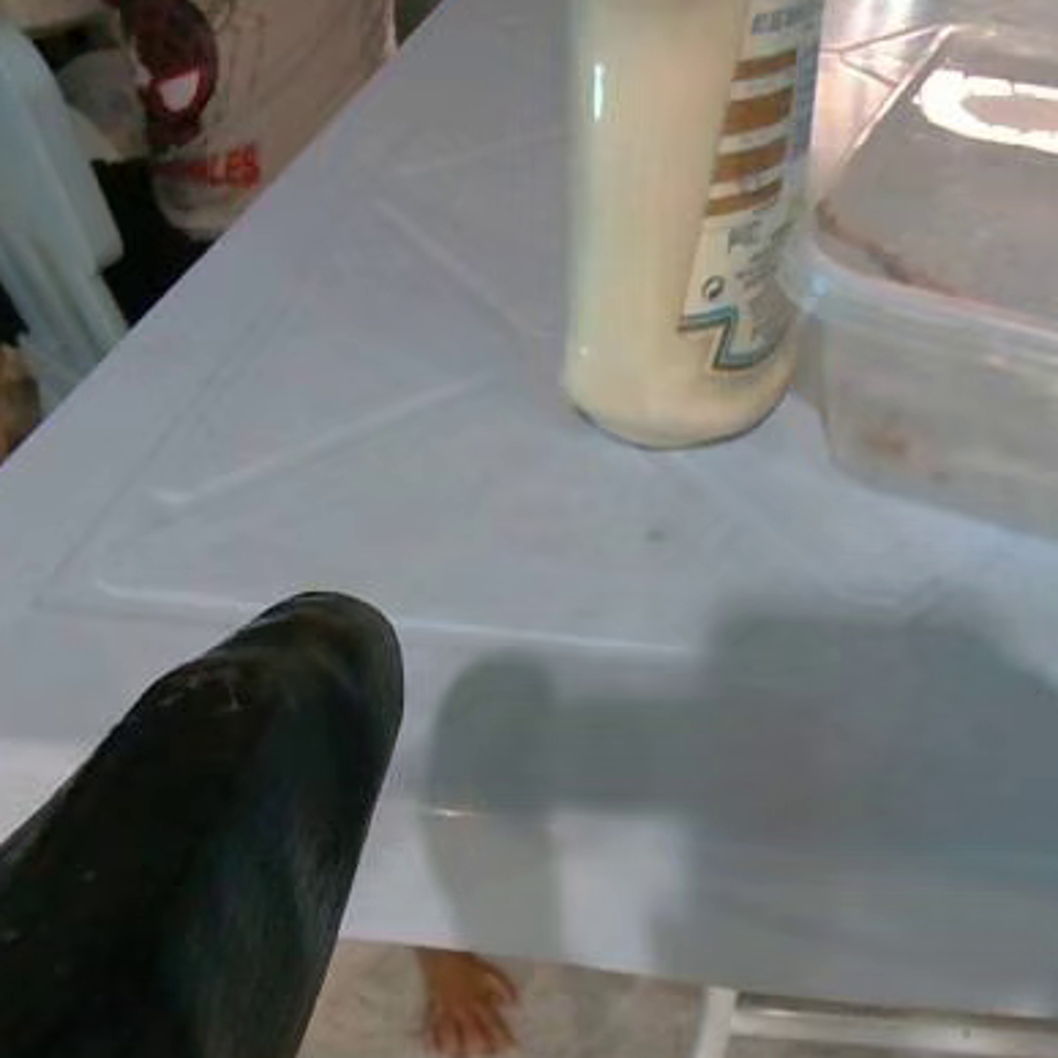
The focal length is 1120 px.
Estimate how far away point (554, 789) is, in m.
0.176
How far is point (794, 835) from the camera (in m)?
0.171
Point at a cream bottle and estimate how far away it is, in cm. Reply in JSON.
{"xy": [683, 224], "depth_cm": 19.8}
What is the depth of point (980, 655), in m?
0.197
